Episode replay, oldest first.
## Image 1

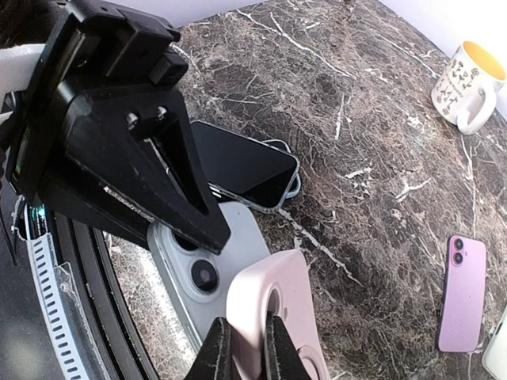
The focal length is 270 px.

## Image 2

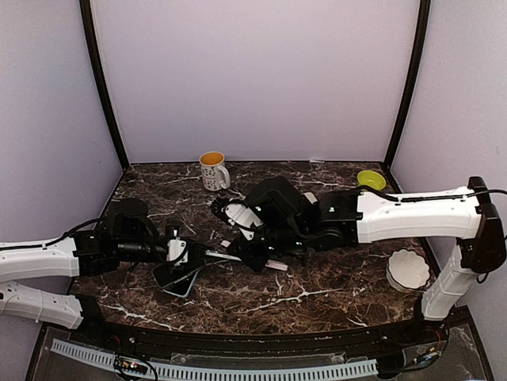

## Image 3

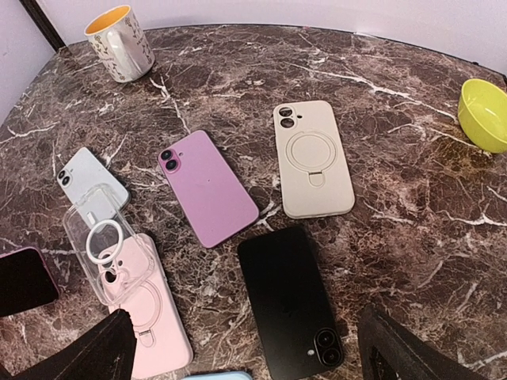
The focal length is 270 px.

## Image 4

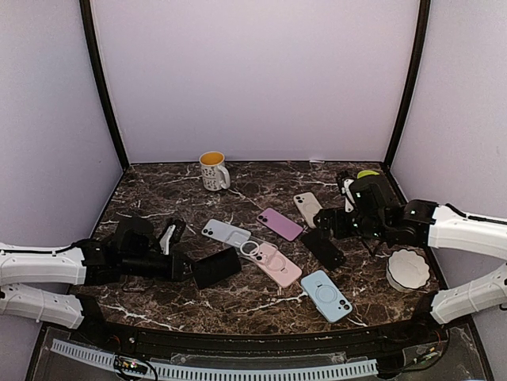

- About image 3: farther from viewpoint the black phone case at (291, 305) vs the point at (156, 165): point at (156, 165)
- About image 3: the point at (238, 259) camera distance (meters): 0.266
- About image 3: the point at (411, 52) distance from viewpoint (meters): 0.368
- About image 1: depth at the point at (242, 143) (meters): 0.314
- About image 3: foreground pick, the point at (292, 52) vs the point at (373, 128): point at (373, 128)
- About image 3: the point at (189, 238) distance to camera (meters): 0.284
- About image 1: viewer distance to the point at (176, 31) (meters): 0.109
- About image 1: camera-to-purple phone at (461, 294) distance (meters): 0.242
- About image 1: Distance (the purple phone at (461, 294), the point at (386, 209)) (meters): 0.149
